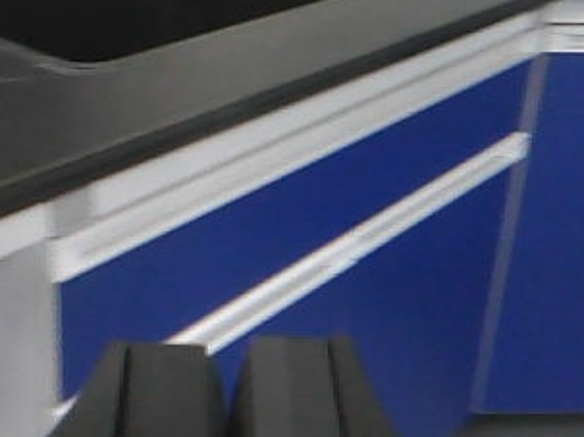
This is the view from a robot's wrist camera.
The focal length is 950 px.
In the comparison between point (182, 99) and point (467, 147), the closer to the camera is point (182, 99).
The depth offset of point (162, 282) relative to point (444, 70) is -0.269 m.
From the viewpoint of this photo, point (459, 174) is 1.164 m away.
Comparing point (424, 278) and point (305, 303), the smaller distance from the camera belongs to point (305, 303).
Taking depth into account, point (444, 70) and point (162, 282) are 0.433 m apart.
